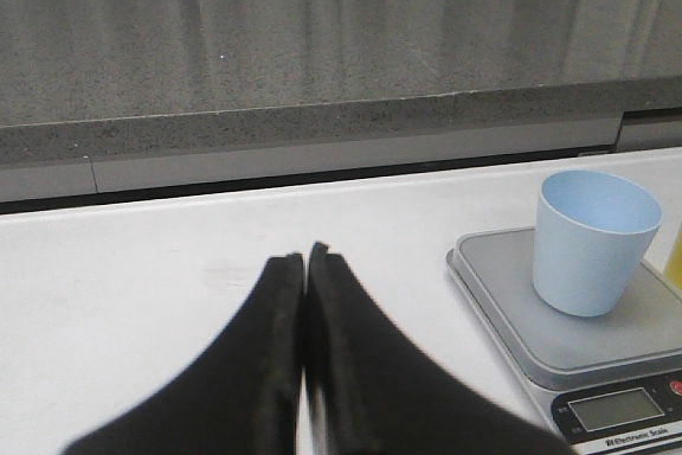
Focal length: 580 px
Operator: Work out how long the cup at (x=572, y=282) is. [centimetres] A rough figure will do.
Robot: Probably 10 cm.
